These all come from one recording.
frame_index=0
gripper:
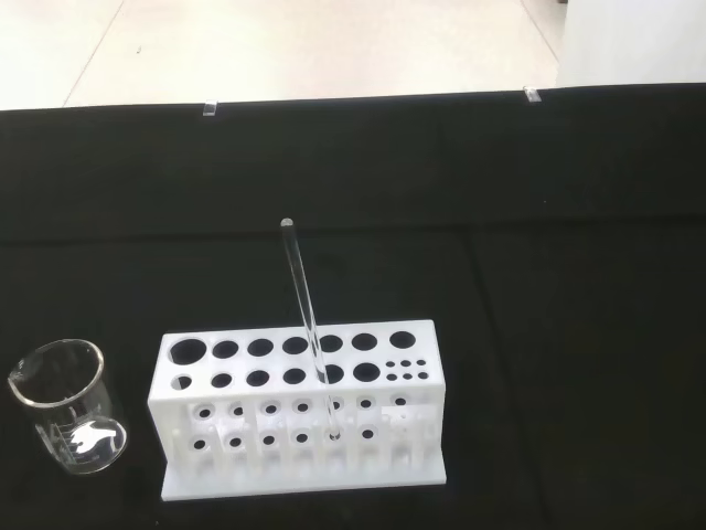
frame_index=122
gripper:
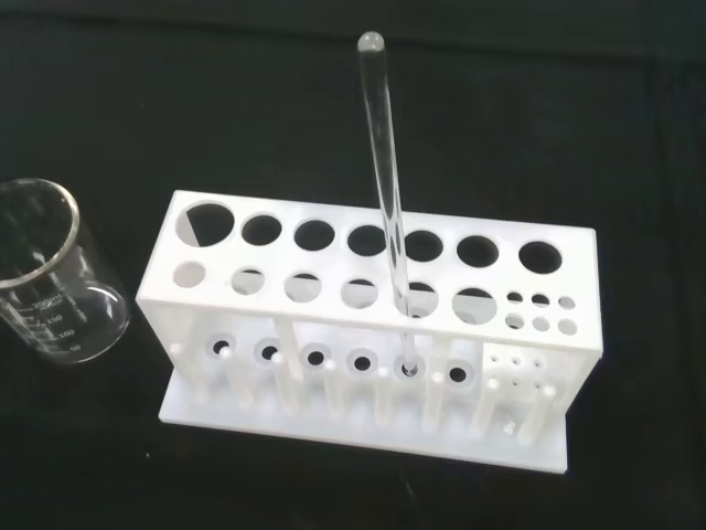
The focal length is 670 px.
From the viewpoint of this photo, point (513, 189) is 47.9 cm away.
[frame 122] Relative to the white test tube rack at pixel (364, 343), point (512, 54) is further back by 14.6 cm.
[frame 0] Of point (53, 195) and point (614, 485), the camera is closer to point (614, 485).
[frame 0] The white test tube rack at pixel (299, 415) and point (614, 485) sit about 26.1 cm from each other.
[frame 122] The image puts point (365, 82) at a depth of 20.4 cm.
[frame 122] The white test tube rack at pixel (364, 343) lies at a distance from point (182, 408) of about 11.3 cm.
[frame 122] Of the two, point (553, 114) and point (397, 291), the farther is point (553, 114).
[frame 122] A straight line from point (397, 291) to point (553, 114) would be 26.8 cm long.
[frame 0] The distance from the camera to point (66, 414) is 51.0 cm.
